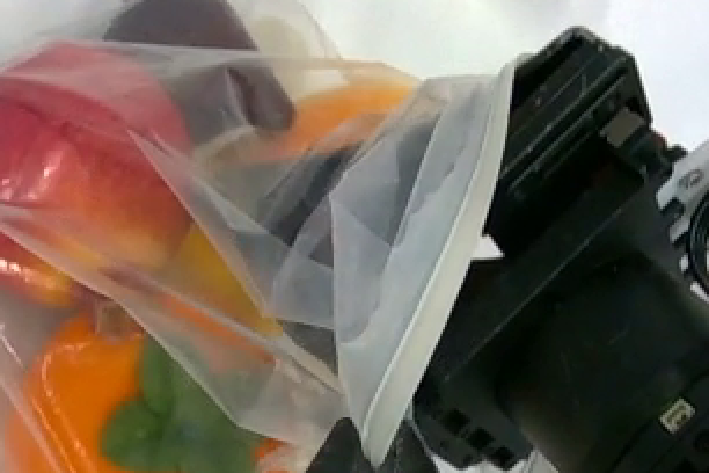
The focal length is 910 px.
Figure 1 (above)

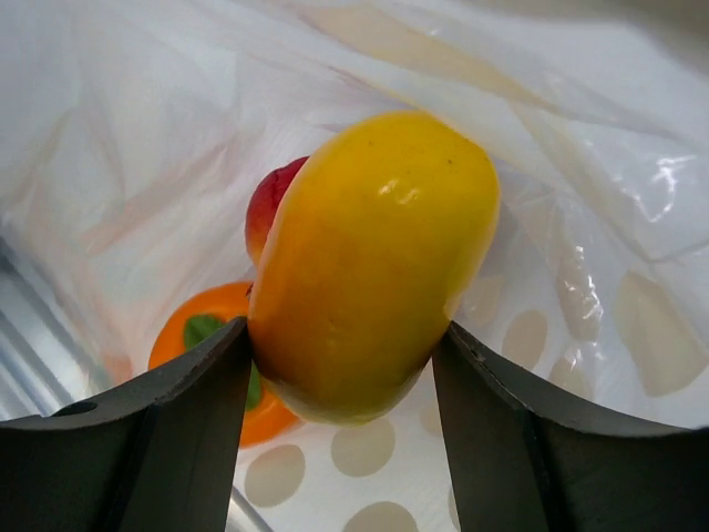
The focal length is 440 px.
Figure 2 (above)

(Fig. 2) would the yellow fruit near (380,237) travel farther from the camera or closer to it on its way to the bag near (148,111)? Farther.
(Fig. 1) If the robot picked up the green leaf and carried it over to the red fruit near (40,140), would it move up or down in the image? Up.
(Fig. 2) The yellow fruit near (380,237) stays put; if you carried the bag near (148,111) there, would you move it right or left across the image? Right.
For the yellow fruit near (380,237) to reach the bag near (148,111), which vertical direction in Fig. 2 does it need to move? Up.
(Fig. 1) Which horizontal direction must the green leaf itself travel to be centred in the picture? Right.
